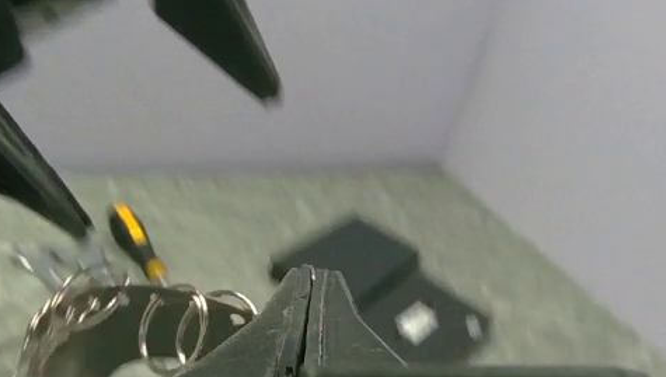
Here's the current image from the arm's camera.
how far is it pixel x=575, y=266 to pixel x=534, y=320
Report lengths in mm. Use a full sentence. Pixel x=534, y=320 lies at a distance from pixel x=575, y=266 of about 148 millimeters.
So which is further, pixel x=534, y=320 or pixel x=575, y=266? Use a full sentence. In terms of distance to the camera, between pixel x=534, y=320 and pixel x=575, y=266 the larger belongs to pixel x=575, y=266.
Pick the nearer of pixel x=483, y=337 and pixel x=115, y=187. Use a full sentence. Of pixel x=483, y=337 and pixel x=115, y=187, nearest the camera position is pixel x=483, y=337.
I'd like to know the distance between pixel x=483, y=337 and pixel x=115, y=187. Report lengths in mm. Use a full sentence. Taking depth into account, pixel x=483, y=337 and pixel x=115, y=187 are 445 millimeters apart.
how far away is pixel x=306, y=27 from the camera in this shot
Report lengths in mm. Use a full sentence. Pixel x=306, y=27 appears at a camera distance of 781 millimeters.
